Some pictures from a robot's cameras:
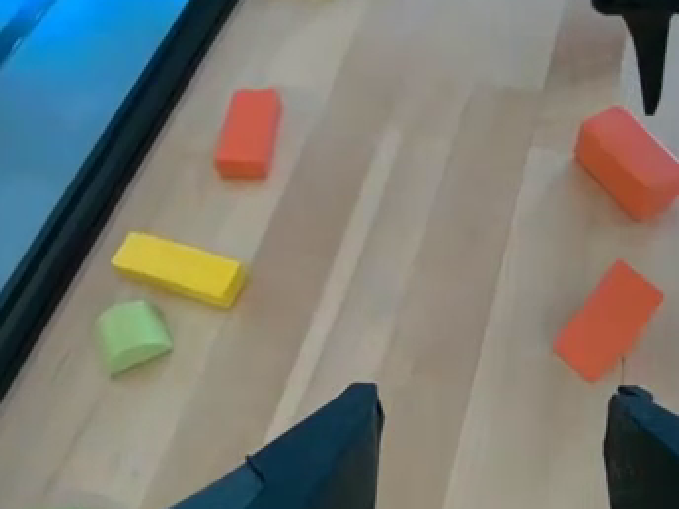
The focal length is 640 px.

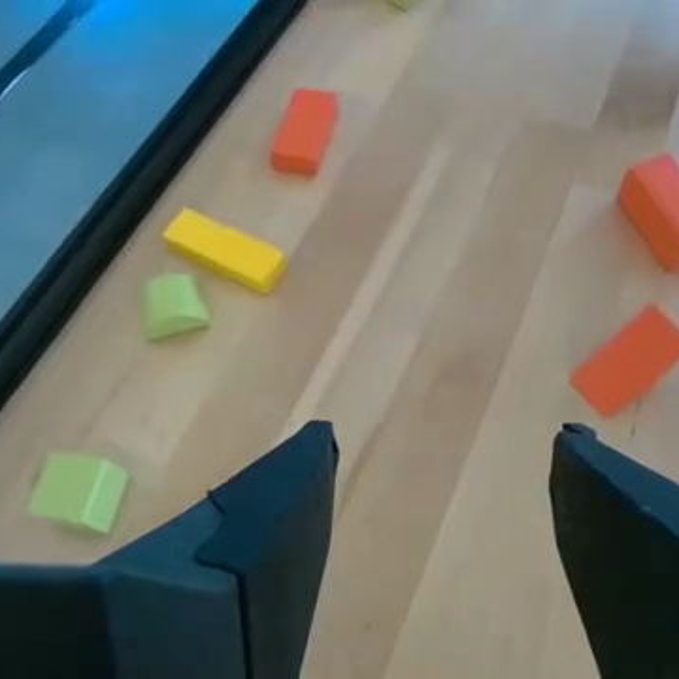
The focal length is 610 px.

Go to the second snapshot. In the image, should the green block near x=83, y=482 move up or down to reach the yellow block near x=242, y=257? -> up
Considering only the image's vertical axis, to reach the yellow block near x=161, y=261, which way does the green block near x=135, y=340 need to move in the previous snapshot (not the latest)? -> up
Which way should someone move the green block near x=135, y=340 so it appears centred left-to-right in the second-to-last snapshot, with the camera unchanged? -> right
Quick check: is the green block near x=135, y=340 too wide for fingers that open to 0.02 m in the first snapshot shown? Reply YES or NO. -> YES
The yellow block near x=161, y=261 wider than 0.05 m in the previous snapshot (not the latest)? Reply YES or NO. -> NO
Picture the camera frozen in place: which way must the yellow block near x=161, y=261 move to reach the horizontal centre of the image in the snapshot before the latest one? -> right
